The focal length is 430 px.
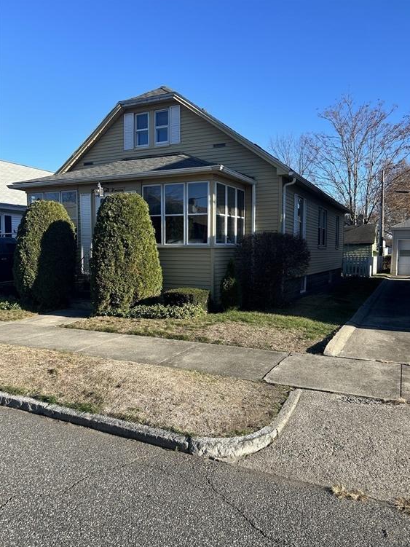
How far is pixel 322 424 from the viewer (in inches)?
174

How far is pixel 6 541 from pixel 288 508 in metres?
1.89

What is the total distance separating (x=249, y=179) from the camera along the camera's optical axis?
13.1 m

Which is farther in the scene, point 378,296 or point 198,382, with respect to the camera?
point 378,296

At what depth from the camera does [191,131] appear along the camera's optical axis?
14616mm

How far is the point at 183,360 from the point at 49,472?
11.2 feet

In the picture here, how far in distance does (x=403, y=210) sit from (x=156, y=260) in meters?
41.2

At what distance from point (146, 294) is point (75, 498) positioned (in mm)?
8299

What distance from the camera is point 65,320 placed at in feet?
35.4

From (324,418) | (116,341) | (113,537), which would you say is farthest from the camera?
(116,341)

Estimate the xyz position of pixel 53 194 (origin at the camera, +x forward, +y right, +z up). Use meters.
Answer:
(14.83, -5.27, 2.76)

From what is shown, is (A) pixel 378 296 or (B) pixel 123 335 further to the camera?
(A) pixel 378 296

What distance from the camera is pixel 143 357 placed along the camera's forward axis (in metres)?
7.06

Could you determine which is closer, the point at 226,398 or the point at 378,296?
the point at 226,398

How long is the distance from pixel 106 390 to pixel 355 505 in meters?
3.20

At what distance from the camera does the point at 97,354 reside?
287 inches

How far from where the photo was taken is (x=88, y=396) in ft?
16.7

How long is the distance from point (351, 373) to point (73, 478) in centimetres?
417

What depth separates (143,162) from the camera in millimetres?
14159

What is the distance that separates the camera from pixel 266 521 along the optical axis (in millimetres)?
2879

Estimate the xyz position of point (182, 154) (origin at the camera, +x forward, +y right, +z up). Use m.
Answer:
(14.65, -0.78, 4.11)

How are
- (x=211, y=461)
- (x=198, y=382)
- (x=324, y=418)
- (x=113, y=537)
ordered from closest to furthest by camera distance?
(x=113, y=537), (x=211, y=461), (x=324, y=418), (x=198, y=382)

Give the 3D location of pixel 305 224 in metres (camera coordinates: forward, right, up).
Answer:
(16.44, 3.89, 1.89)
